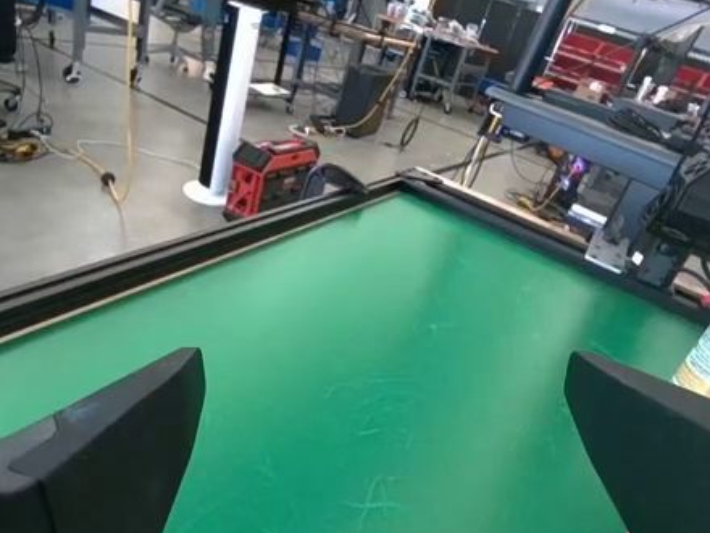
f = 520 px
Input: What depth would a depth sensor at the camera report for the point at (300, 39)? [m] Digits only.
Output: 4.62
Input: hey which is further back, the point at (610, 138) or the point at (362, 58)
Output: point at (362, 58)
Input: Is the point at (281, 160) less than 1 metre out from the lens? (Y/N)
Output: N.
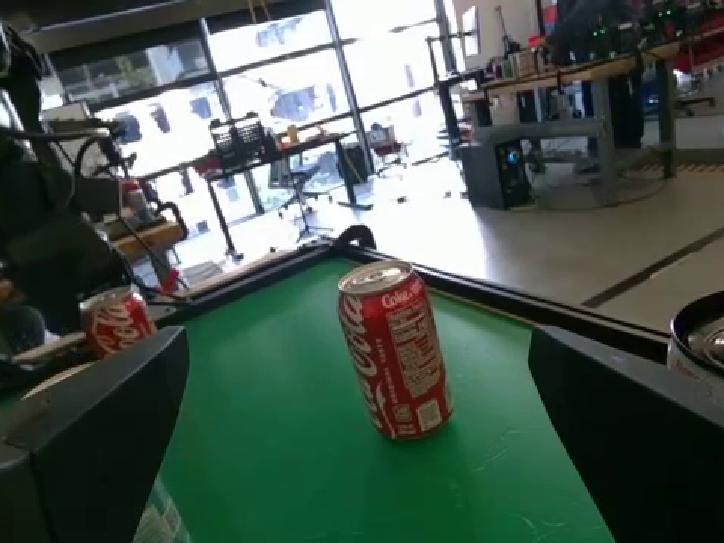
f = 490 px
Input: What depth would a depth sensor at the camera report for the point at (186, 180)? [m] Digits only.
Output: 3.82
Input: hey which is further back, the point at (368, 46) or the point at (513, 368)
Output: point at (368, 46)
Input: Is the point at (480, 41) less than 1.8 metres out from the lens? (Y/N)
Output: N.
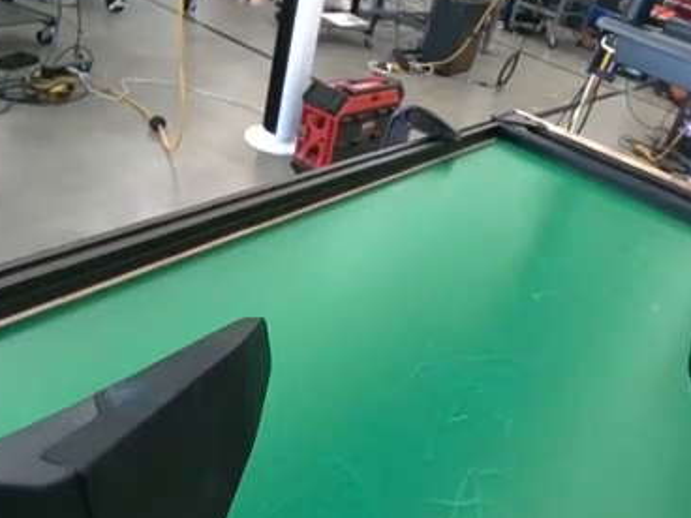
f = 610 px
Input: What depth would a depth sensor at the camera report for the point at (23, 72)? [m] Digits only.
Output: 2.73
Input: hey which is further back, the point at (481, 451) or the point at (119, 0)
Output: point at (119, 0)
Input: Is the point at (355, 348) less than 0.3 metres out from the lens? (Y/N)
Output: N.
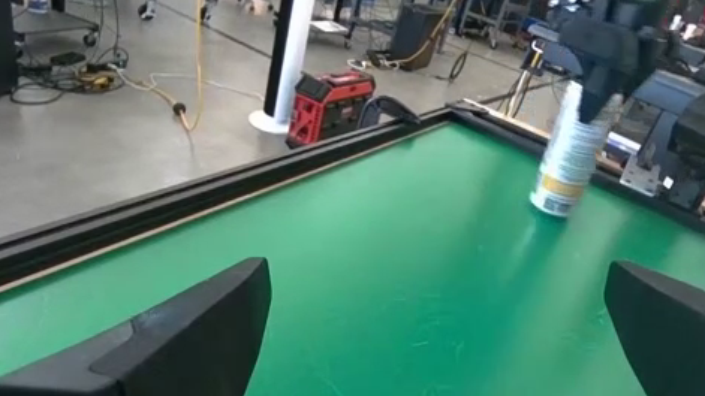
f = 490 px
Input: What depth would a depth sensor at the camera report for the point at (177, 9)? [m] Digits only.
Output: 4.05
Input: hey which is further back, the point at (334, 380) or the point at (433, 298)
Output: point at (433, 298)
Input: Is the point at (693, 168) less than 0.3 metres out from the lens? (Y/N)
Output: N.
